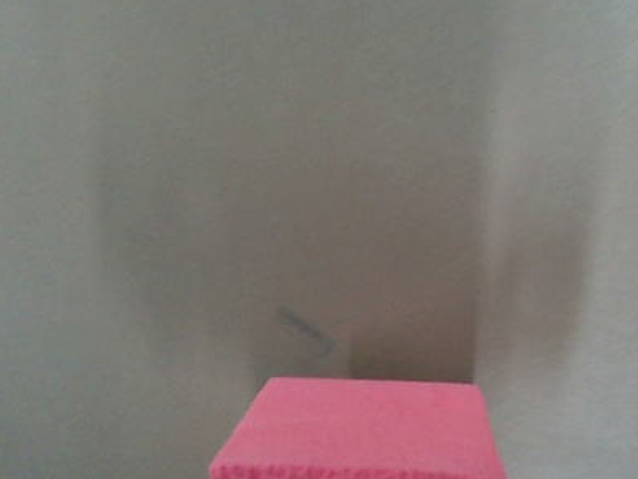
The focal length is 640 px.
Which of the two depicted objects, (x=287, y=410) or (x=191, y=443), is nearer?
(x=287, y=410)

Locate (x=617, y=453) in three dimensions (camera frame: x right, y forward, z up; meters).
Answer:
(0.088, 0.172, -0.063)

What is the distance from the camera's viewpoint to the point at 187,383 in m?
0.206

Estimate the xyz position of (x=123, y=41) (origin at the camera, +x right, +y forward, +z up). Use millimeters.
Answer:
(-56, 203, 57)

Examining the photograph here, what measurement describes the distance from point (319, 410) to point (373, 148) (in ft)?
0.253

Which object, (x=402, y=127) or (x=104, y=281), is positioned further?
(x=104, y=281)

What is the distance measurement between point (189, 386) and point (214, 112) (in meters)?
0.085

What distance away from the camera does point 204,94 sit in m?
0.197

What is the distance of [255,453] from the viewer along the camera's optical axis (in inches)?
5.04

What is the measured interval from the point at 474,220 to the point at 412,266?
2.2 centimetres

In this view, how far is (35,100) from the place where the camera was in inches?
8.33

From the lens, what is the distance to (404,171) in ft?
0.601

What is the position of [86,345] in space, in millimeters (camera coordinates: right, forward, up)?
(-75, 214, -35)

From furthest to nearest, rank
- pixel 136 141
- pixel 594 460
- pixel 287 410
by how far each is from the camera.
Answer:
pixel 136 141, pixel 594 460, pixel 287 410

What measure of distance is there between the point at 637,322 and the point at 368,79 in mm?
103

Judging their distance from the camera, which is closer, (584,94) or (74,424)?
(584,94)

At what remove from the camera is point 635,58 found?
165 mm

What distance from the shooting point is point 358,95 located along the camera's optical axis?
185mm

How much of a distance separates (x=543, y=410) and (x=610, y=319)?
0.110ft

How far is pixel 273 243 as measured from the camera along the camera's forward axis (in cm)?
19.5

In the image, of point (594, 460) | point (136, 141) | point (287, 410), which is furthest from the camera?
point (136, 141)

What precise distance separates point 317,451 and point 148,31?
13.5cm

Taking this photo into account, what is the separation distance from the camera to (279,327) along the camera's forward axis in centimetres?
19.7
